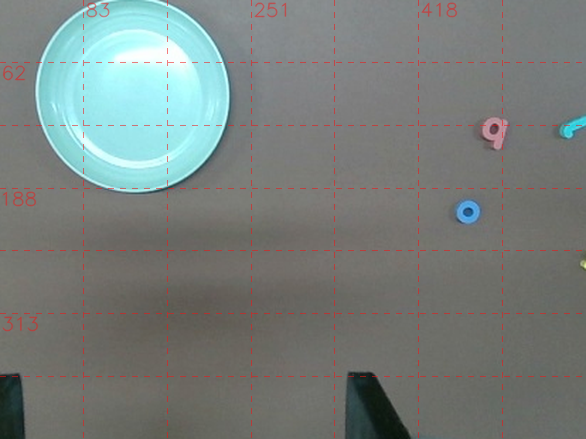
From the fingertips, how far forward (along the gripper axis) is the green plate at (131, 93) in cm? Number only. 42.4
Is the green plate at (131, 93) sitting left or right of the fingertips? left
